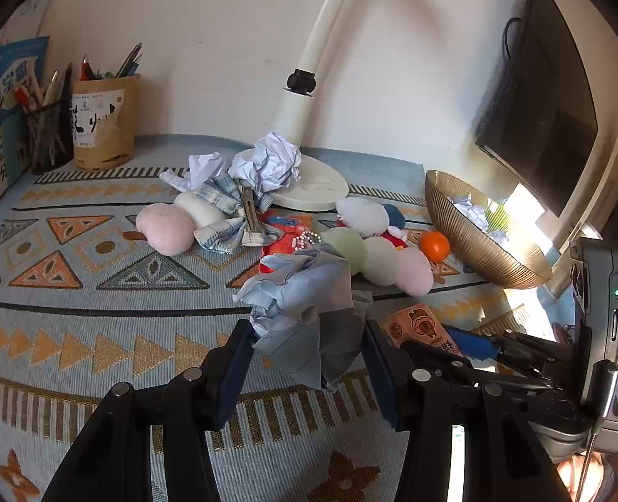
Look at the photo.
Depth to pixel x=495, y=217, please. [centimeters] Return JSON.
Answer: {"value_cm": 41.7}
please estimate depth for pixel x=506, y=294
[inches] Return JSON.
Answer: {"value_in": 12.1}
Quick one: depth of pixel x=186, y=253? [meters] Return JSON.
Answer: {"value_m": 0.187}
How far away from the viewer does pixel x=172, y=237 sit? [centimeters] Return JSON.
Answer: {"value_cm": 16.7}
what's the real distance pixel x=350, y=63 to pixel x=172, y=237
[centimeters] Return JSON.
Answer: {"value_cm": 37.0}
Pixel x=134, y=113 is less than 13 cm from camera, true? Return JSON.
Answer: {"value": false}
